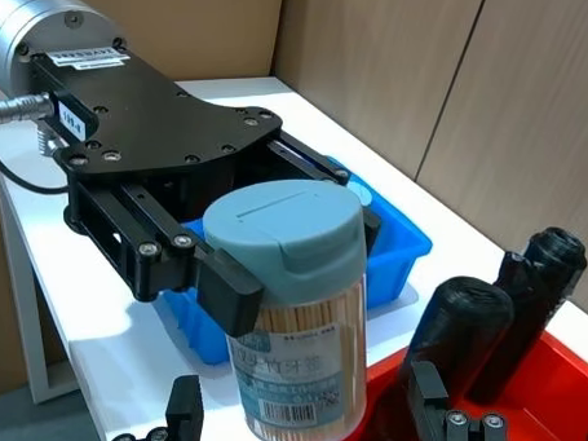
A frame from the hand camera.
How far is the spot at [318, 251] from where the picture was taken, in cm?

13.9 cm

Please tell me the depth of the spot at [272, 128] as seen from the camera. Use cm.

19.7 cm

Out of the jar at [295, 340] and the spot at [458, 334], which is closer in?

The jar at [295, 340]

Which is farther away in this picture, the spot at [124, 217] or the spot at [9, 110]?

The spot at [9, 110]

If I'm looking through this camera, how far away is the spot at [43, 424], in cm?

98.6 cm

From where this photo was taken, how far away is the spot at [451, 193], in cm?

67.7 cm

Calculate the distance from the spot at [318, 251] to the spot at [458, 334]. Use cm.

16.6 cm

